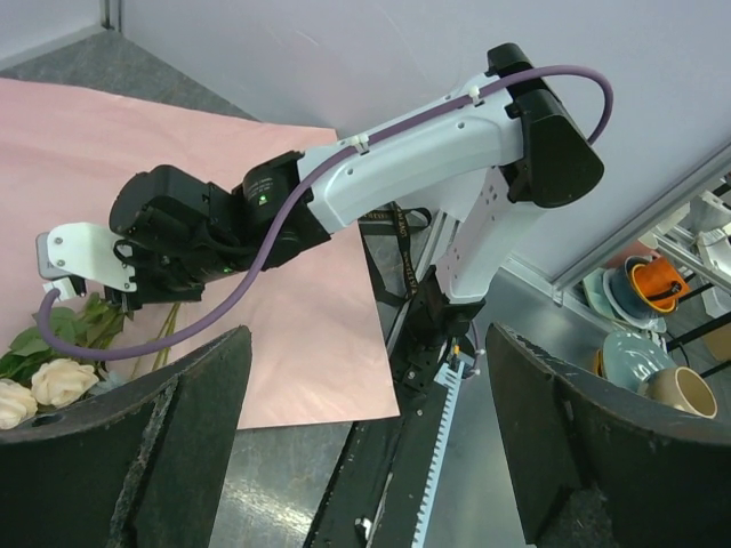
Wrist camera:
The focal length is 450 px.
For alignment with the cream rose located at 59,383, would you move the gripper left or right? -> left
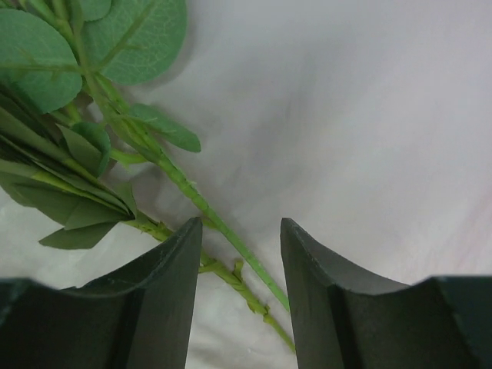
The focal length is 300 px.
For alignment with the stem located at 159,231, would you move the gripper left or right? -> left
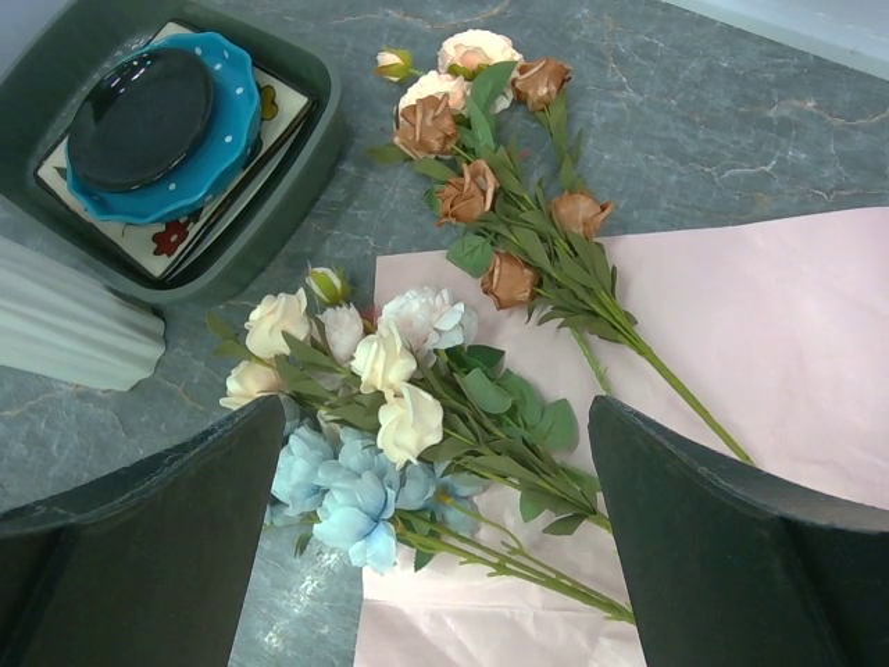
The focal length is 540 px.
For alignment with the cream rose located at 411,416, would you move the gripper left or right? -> left
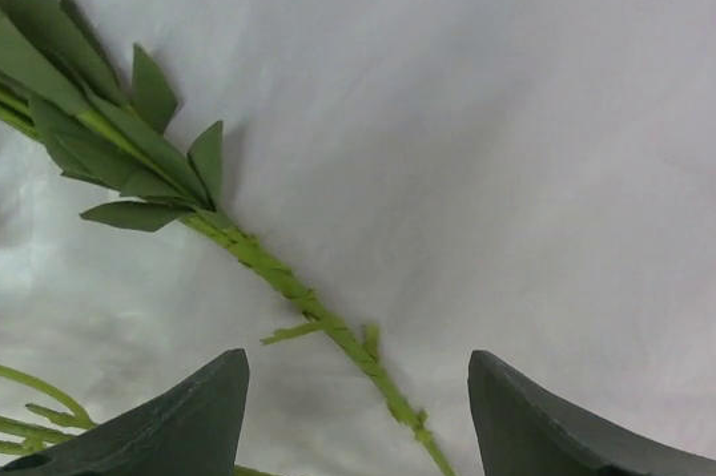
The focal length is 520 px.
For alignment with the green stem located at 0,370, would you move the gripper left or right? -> left
